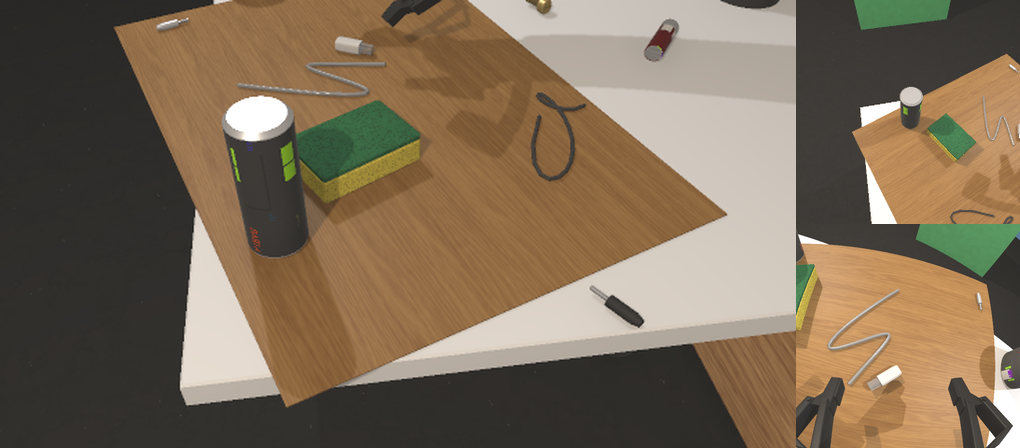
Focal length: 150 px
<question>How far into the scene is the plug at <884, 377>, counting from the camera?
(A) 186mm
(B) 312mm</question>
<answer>A</answer>
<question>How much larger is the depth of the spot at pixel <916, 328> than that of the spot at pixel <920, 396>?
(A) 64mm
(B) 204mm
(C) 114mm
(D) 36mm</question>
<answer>D</answer>
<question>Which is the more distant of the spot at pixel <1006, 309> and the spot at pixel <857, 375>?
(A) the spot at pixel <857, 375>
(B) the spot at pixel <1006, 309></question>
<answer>B</answer>
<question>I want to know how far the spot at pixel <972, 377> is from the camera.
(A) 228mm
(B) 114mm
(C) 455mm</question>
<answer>A</answer>
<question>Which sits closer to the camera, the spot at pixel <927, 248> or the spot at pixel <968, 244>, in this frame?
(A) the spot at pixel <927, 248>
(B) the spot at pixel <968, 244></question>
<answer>B</answer>
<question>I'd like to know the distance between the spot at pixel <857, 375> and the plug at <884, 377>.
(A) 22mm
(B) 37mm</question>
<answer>B</answer>
